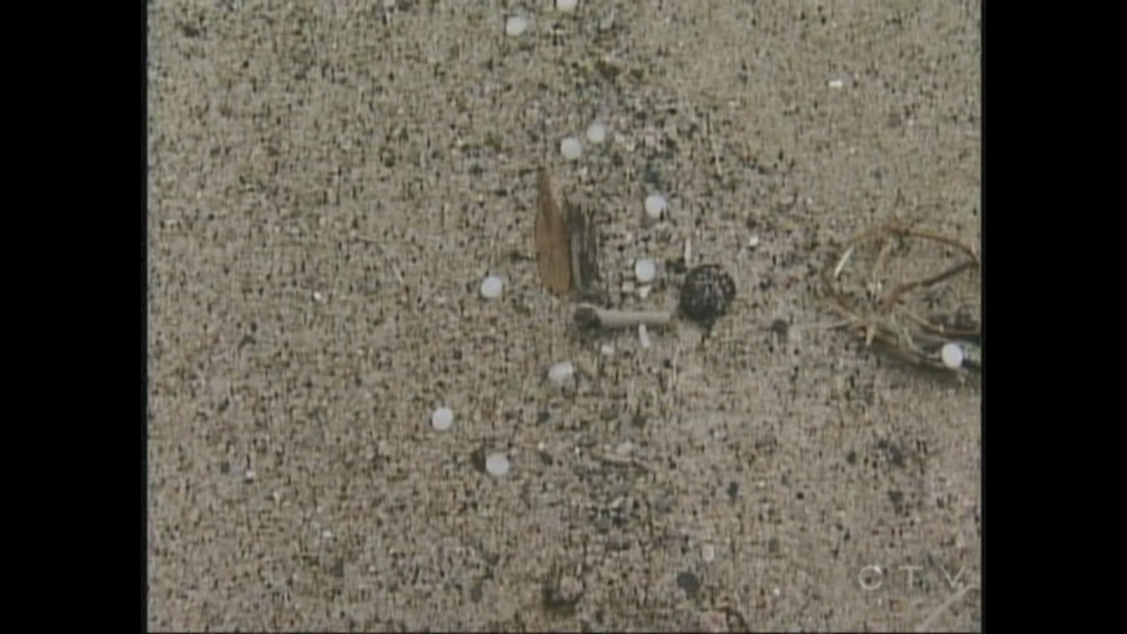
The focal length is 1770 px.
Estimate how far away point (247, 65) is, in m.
0.31
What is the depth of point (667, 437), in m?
0.30
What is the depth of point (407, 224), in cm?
30.8
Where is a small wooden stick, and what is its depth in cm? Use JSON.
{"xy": [620, 317], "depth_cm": 30.7}
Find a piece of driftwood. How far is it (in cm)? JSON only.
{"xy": [565, 244], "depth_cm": 30.8}
